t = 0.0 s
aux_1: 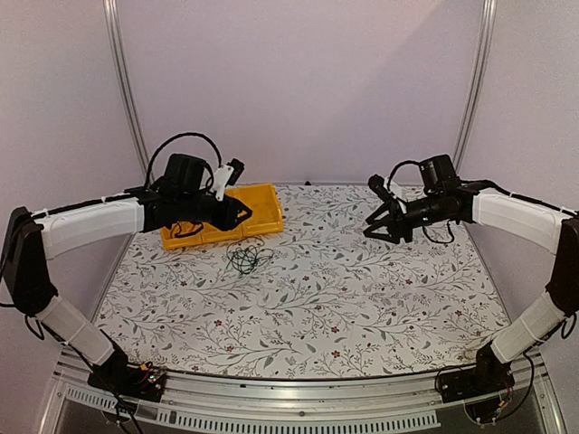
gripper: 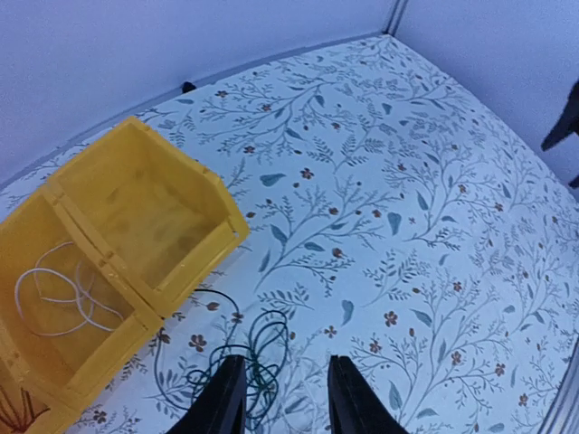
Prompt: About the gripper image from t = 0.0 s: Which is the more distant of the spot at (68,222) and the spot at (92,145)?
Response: The spot at (92,145)

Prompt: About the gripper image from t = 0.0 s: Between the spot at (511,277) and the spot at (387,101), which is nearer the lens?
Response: The spot at (511,277)

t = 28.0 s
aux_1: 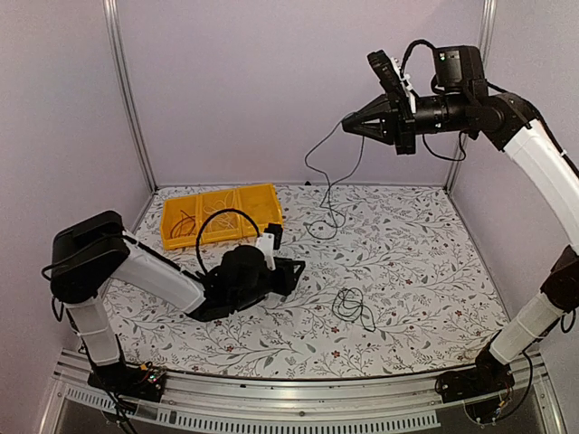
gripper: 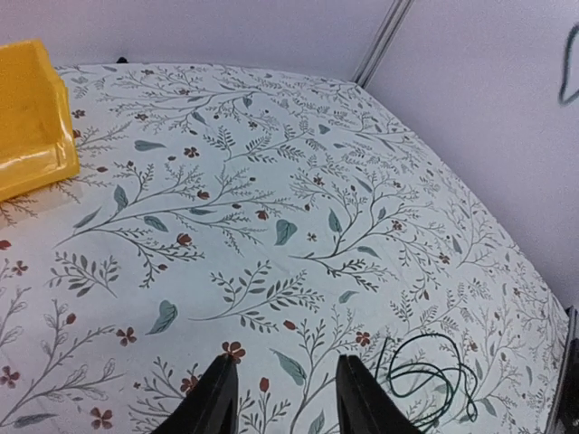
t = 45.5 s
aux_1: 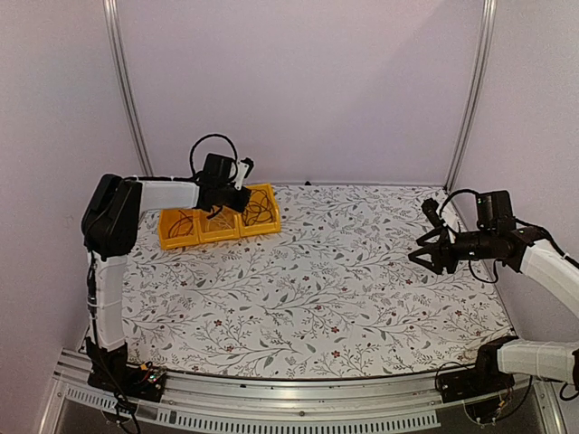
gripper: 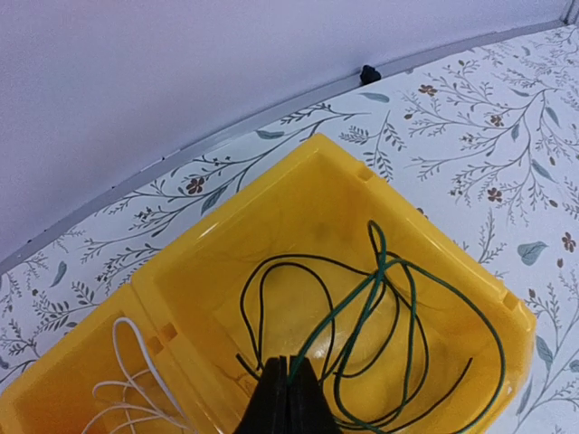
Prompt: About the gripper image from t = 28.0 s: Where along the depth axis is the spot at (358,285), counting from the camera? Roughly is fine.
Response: 26 cm

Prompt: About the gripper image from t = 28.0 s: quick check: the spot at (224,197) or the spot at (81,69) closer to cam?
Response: The spot at (224,197)

